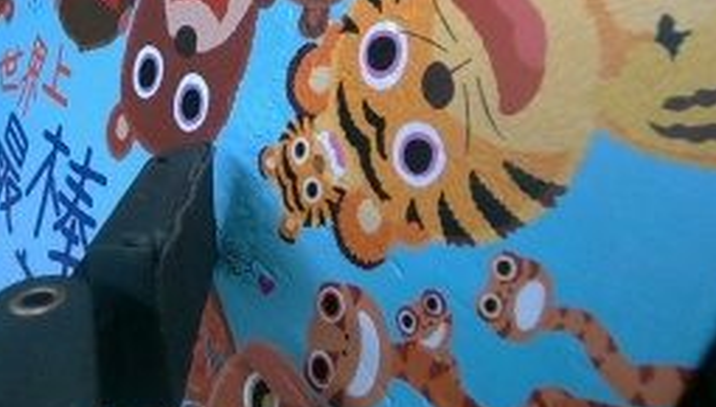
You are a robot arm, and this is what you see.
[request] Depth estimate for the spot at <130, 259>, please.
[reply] Around 0.068 m
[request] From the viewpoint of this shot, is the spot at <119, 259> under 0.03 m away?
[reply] No
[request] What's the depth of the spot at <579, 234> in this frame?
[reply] Around 0.065 m
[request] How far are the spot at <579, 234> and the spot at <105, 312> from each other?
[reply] Around 0.053 m
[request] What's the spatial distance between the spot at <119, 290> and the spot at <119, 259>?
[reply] Around 0.004 m
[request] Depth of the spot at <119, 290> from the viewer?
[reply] Around 0.069 m
